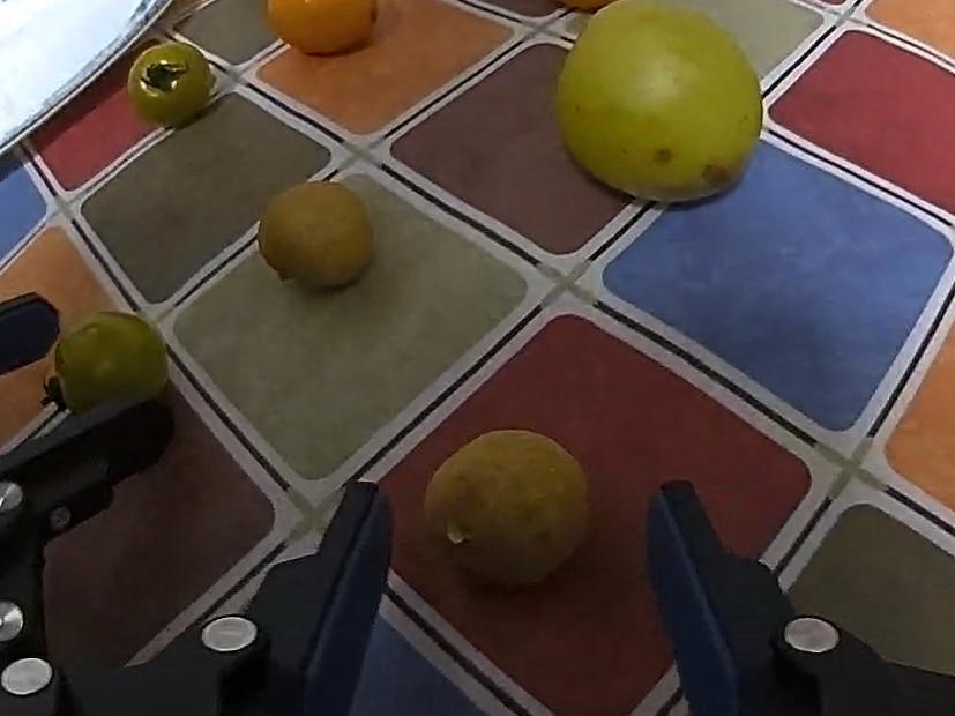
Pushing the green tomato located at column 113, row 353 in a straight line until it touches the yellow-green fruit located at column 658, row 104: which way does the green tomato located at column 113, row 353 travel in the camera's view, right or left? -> right
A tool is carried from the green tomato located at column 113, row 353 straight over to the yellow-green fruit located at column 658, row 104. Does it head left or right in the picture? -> right
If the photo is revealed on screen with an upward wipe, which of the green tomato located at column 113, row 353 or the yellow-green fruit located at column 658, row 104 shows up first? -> the green tomato
